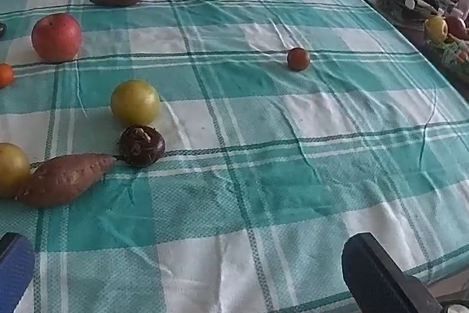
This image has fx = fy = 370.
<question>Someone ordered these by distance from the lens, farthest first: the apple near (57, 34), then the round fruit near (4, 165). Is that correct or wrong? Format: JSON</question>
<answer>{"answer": "correct"}</answer>
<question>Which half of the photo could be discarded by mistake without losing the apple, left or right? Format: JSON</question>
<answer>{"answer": "right"}</answer>
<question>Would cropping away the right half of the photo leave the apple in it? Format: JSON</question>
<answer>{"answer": "yes"}</answer>
